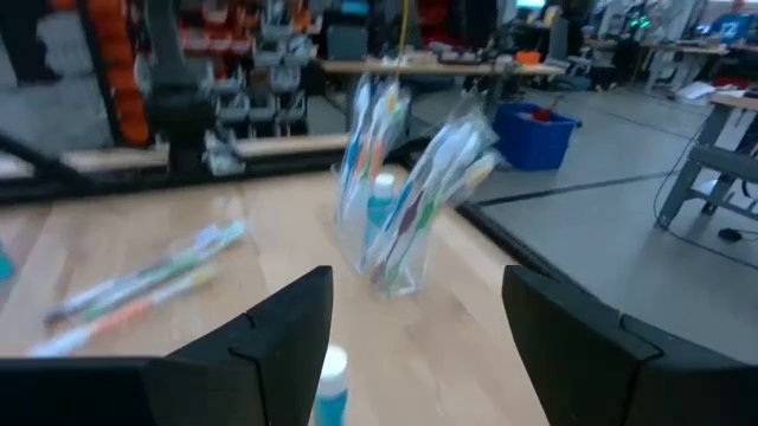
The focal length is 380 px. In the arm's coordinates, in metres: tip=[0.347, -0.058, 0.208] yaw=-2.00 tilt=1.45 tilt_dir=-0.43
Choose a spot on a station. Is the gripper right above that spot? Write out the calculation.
Station: at (415, 320)
Where the gripper would land: below the image
Offset right in the image ≈ 0.033 m
Offset up in the image ≈ 0.207 m
Image right, in the arm's axes = (cos(yaw), sin(yaw)) = (cos(-2.00), sin(-2.00)) = (-0.416, -0.909)
Image up, in the arm's axes = (-sin(yaw), cos(yaw)) = (0.909, -0.416)
Move = offset right × image right + offset up × image up = 0.033 × (-0.416, -0.909) + 0.207 × (0.909, -0.416) = (0.174, -0.116) m
Goal = tip + move = (0.347, -0.058) + (0.174, -0.116) = (0.521, -0.174) m
Distance to move = √(0.174² + (-0.116)²) = 0.209 m
Lined up (within 0.02 m)? 0.209 ≥ 0.02, so no
